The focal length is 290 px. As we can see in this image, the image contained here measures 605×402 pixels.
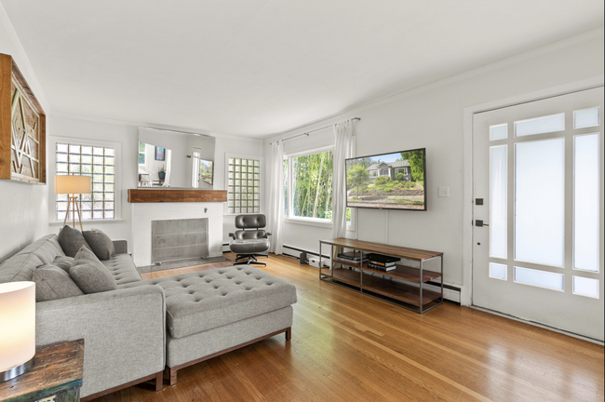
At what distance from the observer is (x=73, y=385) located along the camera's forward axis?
1145mm

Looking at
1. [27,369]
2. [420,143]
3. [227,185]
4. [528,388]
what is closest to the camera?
[27,369]

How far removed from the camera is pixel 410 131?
3592 millimetres

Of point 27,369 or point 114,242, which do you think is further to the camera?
point 114,242

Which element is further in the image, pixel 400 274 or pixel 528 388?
pixel 400 274

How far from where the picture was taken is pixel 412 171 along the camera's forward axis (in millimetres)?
3377

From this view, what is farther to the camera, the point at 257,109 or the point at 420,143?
the point at 257,109

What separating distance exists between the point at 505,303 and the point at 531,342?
520 millimetres

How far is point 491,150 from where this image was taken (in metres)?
2.84

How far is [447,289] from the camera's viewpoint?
3248 millimetres

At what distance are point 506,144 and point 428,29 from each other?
1.29 meters

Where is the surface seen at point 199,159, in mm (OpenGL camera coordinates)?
(-2026, 816, -5789)

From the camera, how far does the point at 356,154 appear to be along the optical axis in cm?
429

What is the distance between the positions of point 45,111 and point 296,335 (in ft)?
13.8

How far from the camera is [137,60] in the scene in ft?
9.30

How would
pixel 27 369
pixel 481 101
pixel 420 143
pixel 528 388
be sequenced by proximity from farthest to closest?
1. pixel 420 143
2. pixel 481 101
3. pixel 528 388
4. pixel 27 369

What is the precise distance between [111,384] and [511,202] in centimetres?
327

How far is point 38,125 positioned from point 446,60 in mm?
4489

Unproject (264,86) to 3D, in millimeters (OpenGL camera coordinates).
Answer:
(-446, 1360, -3477)

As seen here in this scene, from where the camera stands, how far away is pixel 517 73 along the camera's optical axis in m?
2.67

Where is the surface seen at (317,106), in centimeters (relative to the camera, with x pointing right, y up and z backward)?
(22, 135, -421)

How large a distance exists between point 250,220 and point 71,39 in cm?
372

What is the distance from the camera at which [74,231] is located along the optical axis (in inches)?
126
